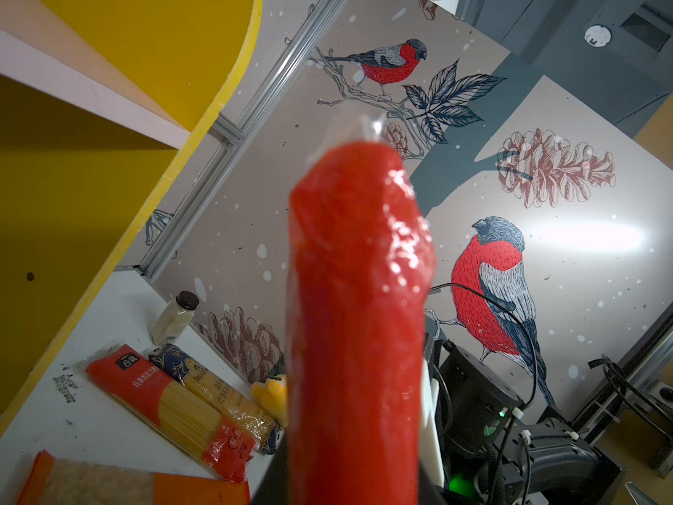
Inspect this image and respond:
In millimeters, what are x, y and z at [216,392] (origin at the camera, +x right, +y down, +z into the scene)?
(-229, 250, 554)

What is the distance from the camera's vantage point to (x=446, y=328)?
660mm

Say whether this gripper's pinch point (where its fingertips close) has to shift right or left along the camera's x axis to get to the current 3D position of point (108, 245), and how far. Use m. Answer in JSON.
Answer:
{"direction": "left", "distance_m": 0.149}

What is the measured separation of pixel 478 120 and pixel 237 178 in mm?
608

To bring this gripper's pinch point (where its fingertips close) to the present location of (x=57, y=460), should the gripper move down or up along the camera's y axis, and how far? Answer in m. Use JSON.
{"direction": "down", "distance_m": 0.169}

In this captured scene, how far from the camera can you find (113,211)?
0.604 feet

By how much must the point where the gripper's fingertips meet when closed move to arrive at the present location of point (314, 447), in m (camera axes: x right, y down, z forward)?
(-0.006, -0.013, -0.040)

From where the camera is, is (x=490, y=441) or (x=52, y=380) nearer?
(x=490, y=441)

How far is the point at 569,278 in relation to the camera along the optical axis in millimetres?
611

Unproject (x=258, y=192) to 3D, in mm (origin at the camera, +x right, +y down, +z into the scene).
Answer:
(-203, -149, 747)

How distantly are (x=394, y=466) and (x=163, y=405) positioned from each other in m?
0.530

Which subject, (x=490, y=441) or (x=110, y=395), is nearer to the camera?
(x=490, y=441)

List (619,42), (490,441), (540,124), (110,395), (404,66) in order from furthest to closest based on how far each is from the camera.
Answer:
1. (619,42)
2. (404,66)
3. (540,124)
4. (110,395)
5. (490,441)

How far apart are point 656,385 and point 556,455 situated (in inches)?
18.88

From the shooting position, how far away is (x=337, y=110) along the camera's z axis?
0.704m

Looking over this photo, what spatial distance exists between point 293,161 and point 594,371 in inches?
32.52

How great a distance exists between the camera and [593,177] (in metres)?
0.594

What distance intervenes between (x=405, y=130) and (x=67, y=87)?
655mm

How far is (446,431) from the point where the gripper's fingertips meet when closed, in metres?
0.170

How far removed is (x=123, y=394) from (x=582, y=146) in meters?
0.966

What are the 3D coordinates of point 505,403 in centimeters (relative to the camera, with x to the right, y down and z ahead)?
(12.9, 10.8, 21.5)

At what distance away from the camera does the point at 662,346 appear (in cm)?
56.5

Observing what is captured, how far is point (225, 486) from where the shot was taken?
0.421 m

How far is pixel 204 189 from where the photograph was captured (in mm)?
756

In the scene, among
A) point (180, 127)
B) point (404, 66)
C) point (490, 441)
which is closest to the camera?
point (180, 127)

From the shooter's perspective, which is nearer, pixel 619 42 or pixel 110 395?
pixel 110 395

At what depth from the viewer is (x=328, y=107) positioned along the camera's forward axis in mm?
709
